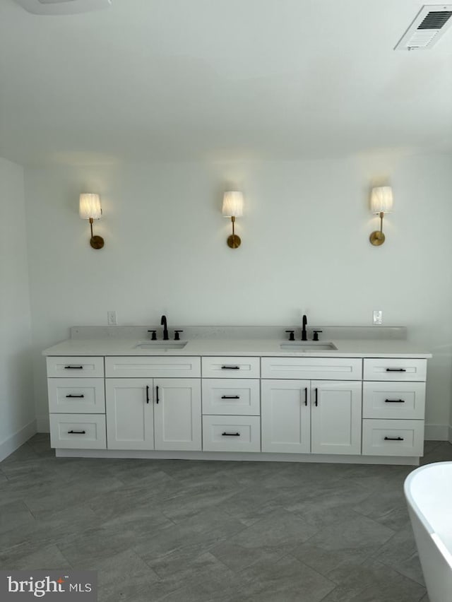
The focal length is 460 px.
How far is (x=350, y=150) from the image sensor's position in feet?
11.6

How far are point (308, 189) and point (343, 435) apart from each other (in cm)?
201

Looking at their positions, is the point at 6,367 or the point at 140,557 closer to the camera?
the point at 140,557

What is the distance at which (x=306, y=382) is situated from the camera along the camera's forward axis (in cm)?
344

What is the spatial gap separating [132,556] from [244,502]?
808 mm

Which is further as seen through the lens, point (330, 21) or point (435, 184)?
point (435, 184)

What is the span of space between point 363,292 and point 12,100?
9.52 feet

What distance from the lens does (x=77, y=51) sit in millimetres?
1879

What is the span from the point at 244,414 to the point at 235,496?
2.08 feet

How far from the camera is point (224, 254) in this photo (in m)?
3.96

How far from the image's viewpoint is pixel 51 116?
8.79ft

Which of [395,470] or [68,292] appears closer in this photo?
[395,470]

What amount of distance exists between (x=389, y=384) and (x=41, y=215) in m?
3.21

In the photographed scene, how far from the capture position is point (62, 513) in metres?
2.86

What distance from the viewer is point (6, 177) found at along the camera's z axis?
3766 mm

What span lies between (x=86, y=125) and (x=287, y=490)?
2707 millimetres

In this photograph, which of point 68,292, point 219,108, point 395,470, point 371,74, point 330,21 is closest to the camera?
point 330,21

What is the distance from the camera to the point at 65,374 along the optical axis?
11.8 ft

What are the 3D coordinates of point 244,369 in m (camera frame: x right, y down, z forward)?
(0.14, 0.52, 3.48)

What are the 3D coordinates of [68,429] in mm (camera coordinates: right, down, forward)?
(-1240, 1007, 3609)

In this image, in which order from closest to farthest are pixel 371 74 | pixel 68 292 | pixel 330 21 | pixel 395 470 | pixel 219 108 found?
pixel 330 21 → pixel 371 74 → pixel 219 108 → pixel 395 470 → pixel 68 292

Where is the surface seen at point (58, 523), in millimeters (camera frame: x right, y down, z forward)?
(-999, 1327, 2736)

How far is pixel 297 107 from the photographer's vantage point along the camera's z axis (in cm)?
256
